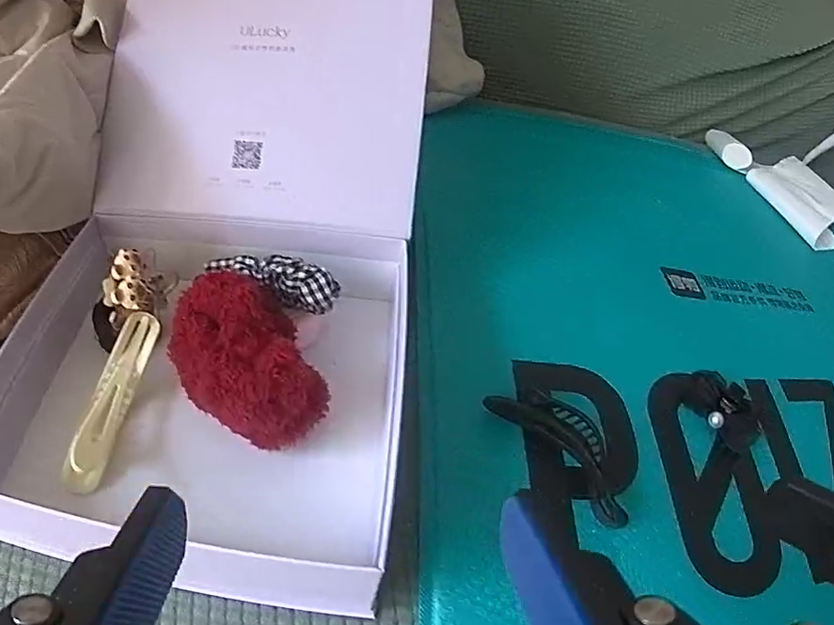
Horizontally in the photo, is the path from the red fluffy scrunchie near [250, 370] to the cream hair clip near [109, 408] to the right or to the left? left
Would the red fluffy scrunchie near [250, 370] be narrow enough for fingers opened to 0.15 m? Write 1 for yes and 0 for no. 1
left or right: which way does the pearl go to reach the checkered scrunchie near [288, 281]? left
